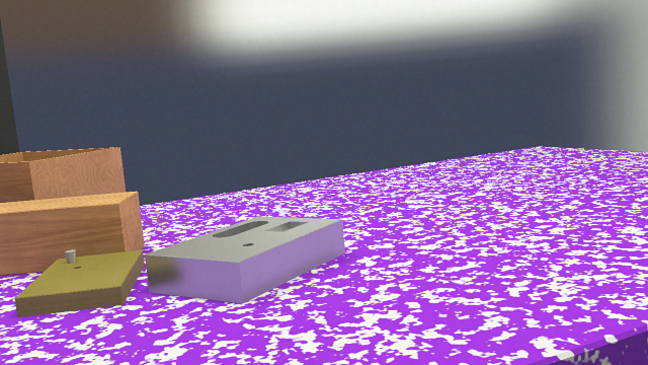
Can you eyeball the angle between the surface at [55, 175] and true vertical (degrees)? 0°
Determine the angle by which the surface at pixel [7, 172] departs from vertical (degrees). 0°
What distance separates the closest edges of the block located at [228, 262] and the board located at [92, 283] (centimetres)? 1.3 centimetres
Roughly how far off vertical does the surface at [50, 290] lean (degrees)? 88°
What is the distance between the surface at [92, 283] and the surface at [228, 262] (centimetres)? 9.6 centimetres
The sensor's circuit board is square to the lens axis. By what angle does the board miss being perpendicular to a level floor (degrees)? 8°
